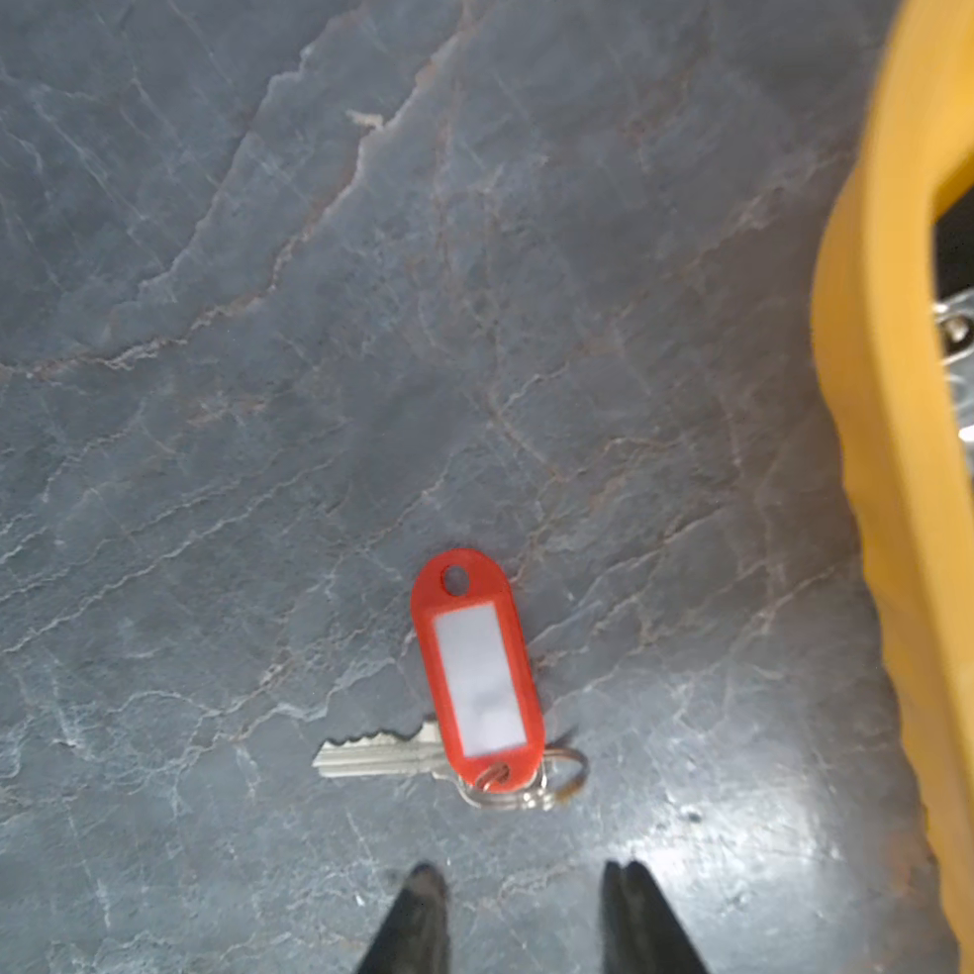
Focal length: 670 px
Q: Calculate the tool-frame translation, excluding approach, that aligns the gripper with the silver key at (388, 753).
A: 3.0 cm to the left, 2.3 cm down
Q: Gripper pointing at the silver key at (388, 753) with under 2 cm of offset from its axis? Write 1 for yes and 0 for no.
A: 0
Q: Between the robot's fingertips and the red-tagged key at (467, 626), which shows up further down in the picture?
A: the robot's fingertips
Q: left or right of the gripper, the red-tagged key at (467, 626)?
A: left
